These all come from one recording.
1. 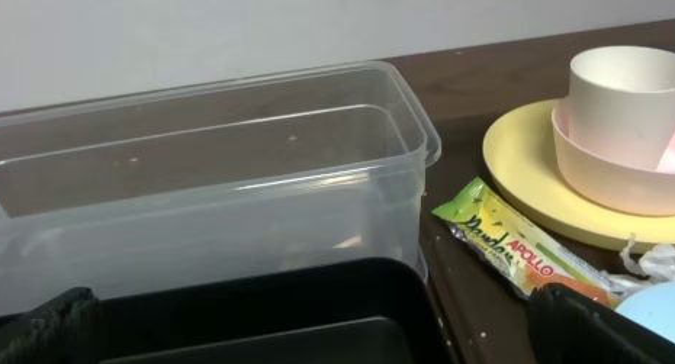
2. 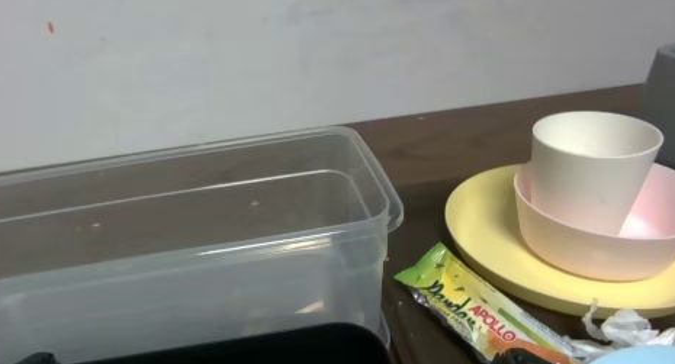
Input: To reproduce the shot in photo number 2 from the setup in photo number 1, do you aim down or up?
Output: up
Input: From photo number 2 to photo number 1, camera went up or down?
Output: down
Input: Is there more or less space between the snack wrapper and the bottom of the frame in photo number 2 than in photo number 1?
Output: less
